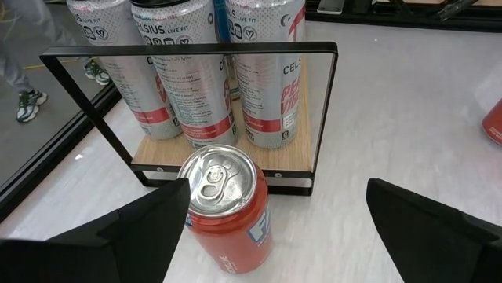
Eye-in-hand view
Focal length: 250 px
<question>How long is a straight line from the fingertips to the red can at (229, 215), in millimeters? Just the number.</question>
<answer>53</answer>
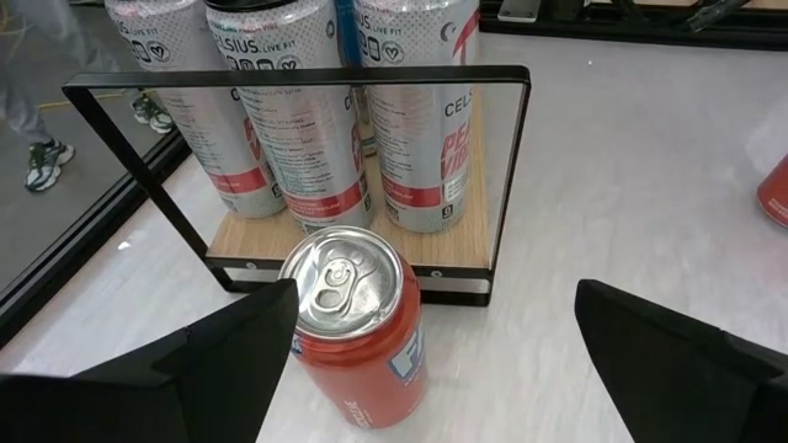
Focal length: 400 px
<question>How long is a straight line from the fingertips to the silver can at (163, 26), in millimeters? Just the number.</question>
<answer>181</answer>
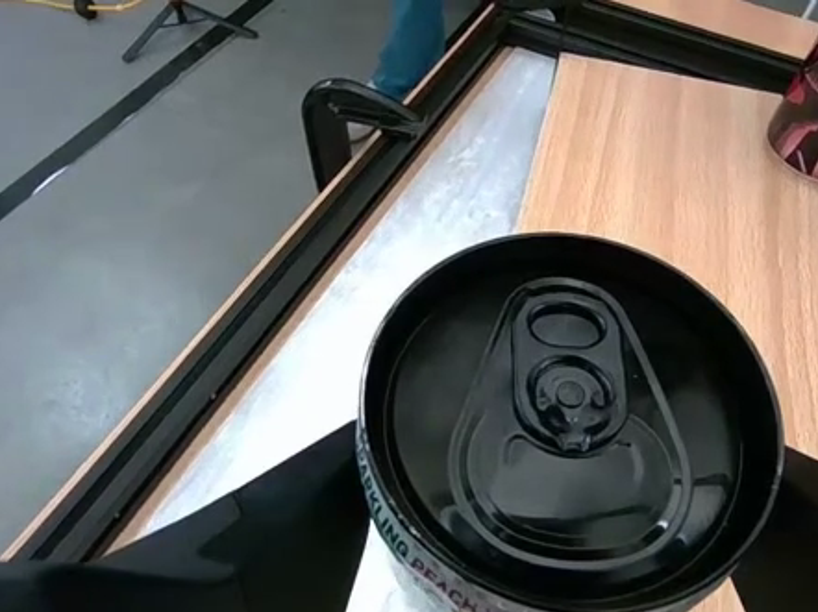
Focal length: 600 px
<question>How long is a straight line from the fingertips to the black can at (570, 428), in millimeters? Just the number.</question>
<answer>28</answer>
